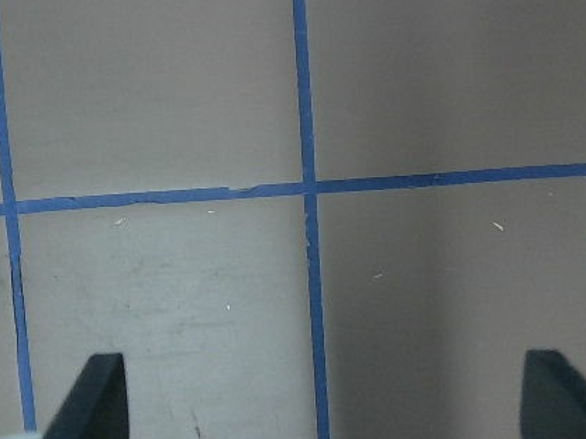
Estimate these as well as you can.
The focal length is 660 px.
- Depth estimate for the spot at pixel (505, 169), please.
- about 20.6 inches
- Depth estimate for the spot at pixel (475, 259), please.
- about 20.9 inches
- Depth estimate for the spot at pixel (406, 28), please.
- about 20.2 inches
